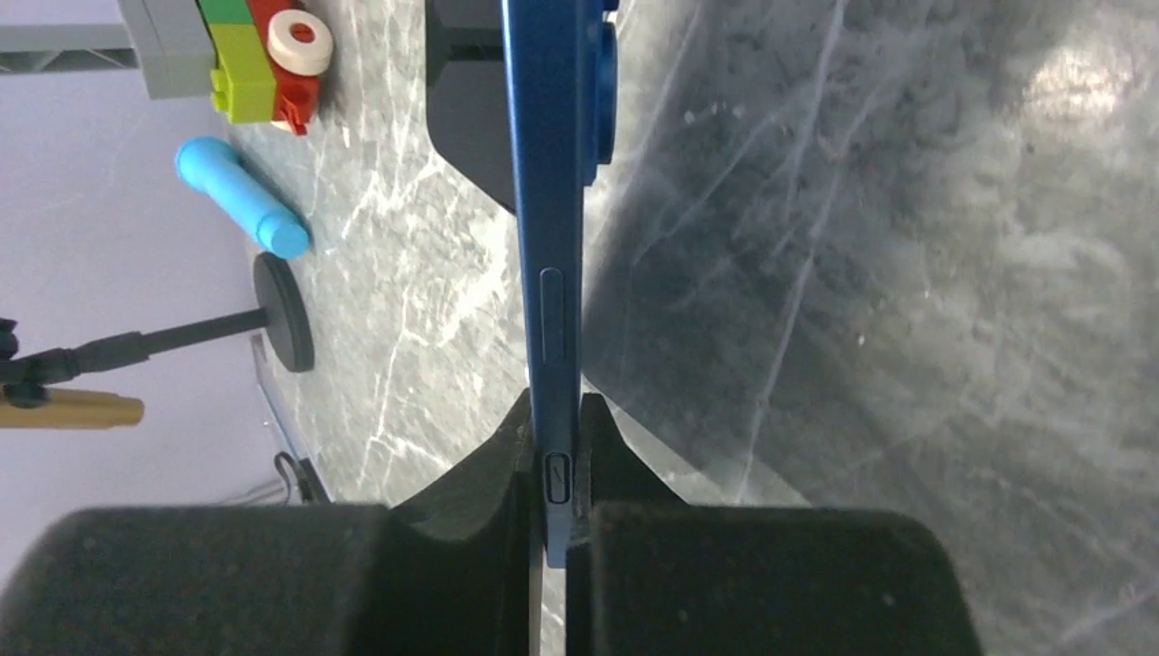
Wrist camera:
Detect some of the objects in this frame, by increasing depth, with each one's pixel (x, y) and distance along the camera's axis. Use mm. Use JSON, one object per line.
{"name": "gray block", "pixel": [172, 44], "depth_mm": 254}
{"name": "yellow-green toy block", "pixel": [243, 84], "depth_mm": 265}
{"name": "white toy ring", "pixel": [300, 43], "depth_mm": 268}
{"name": "red toy block", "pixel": [295, 94], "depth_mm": 282}
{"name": "wooden stick", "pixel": [66, 409], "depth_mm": 455}
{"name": "blue dumbbell toy", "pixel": [212, 167], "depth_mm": 470}
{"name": "black round-base stand", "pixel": [287, 325], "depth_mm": 473}

